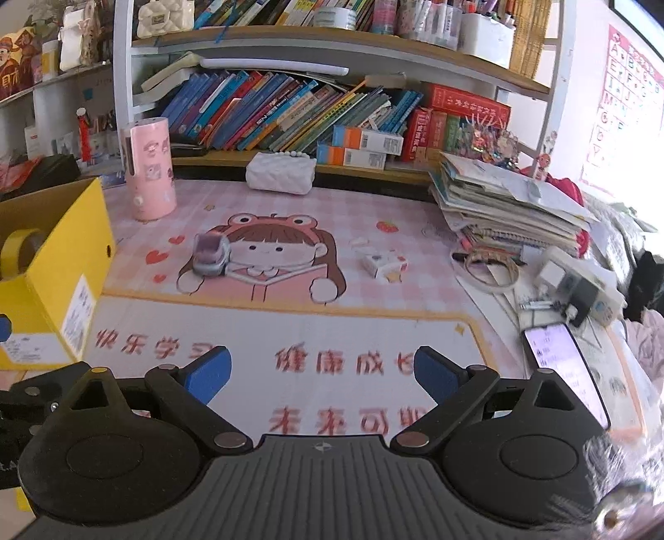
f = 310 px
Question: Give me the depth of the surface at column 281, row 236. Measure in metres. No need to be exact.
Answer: 0.45 m.

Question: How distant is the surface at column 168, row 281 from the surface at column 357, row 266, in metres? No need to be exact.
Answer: 0.24 m.

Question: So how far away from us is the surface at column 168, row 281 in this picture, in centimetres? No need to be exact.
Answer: 35 cm.

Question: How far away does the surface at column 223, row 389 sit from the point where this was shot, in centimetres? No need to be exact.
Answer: 25 cm.

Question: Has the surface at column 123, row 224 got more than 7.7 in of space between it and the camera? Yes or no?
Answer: Yes.

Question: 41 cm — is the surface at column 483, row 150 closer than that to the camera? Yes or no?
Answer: No.

